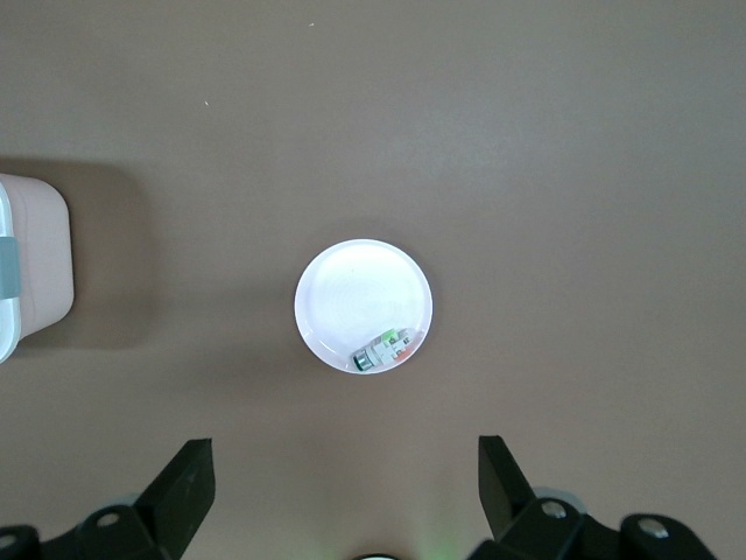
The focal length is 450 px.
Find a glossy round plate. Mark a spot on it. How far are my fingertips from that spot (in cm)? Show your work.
Where the fingertips would meet: pixel (345, 446), depth ≈ 16.4 cm
Glossy round plate: pixel (361, 291), depth ≈ 61.6 cm
Forward = object depth − fingertip depth = 61.6 − 16.4 = 45.2 cm
Right of the fingertips ≈ -0.8 cm
Down from the fingertips ≈ -4.7 cm
Total distance = √(forward² + right² + down²) = √(45.2² + (-0.8)² + (-4.7)²) = 45.5 cm
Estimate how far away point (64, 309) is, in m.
0.60
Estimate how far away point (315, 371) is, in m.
0.64
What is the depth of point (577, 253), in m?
0.61
